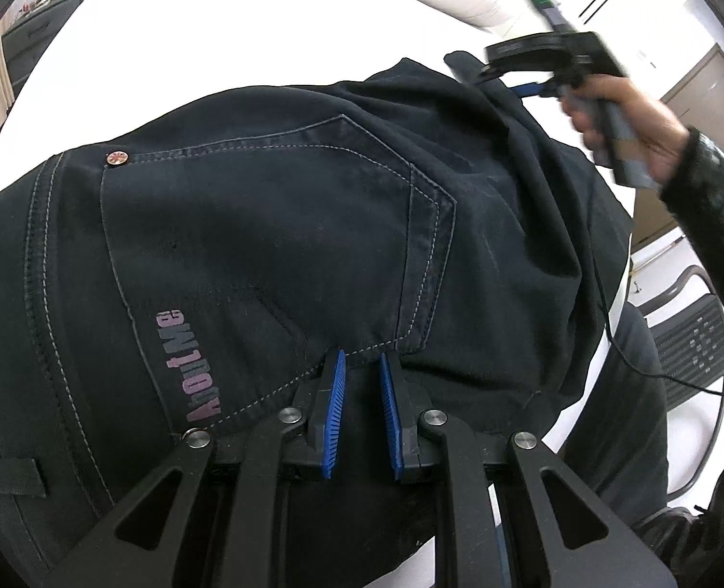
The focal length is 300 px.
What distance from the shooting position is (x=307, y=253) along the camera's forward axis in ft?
0.437

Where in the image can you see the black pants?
[254, 224]

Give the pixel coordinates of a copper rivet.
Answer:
(117, 158)

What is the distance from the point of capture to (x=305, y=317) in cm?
13.6

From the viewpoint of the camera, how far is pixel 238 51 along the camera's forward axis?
193mm

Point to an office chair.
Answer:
(688, 344)

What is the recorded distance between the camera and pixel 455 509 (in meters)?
0.047

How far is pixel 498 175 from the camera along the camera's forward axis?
19.2cm

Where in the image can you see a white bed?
[215, 36]

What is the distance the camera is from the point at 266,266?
129 millimetres

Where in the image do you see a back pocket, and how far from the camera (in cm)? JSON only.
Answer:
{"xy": [272, 243], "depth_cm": 12.9}

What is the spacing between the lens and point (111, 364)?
8.9cm

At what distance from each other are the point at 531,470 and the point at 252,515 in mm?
65

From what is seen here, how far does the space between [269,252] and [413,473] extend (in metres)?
0.106

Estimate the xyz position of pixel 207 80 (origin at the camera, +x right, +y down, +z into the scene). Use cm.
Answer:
(-12.1, -16.6, 16.5)

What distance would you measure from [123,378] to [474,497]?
12.9cm

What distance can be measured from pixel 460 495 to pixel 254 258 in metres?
0.119

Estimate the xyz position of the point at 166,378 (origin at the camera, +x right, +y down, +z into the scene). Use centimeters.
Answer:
(-8.1, 3.5, 10.1)

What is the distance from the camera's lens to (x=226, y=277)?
12.4cm
